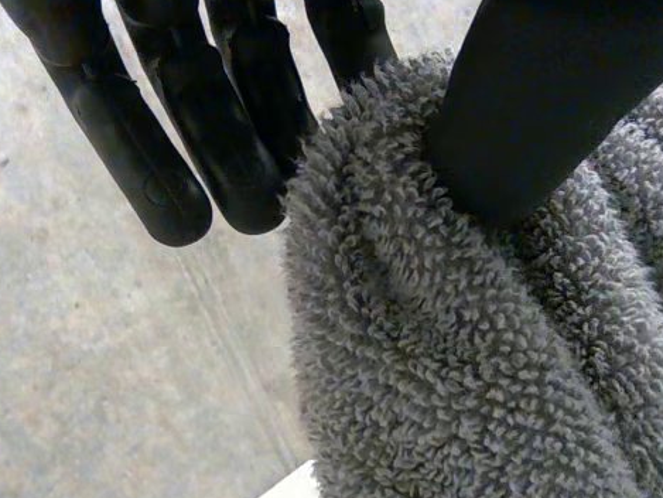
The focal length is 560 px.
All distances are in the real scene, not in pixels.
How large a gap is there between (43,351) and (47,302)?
53mm

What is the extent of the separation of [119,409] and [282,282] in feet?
0.80

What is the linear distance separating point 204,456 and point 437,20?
71.5 centimetres

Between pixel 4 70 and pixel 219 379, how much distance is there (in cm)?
42.3

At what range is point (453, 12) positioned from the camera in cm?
88.1

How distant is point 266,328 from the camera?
0.71 m

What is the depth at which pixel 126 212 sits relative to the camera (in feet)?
2.08

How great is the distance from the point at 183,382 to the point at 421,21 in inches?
24.77

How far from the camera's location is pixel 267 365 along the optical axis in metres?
0.71

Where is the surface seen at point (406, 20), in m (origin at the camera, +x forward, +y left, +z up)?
(0.836, -0.113, 0.347)

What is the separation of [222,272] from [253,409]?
0.18 m

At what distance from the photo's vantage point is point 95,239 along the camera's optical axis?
2.020ft

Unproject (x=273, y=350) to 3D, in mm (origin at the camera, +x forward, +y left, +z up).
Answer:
(715, 75, -130)

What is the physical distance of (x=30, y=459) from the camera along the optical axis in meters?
0.58

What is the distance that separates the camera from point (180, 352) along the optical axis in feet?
2.16

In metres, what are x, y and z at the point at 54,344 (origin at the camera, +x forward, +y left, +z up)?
(0.592, 0.299, -0.103)

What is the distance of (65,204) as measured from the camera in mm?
602

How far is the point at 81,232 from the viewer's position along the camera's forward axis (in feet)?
2.00
